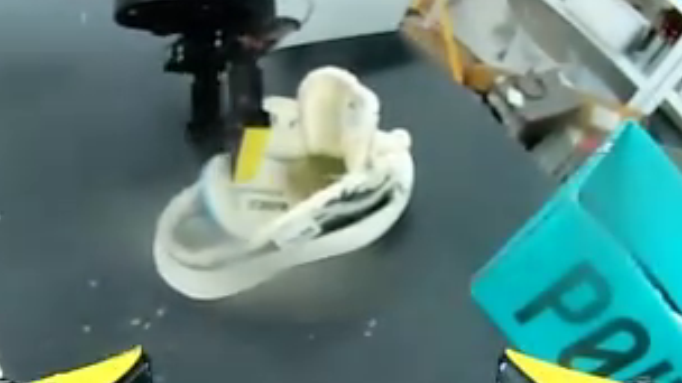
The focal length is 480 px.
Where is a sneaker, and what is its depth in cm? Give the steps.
Pixel: (324, 173)
Endpoints: (195, 297), (378, 115)
Apparent size = √((378 - 195)² + (297 - 115)²) = 258 px
Real size ≈ 20.1 cm
Depth = focal length × real size / apparent size = 480 × 20.1 / 258 = 37.4 cm
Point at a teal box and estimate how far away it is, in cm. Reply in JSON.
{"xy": [629, 263], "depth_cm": 31.5}
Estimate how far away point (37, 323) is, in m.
0.282
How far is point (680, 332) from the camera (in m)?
0.292
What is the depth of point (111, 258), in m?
0.336
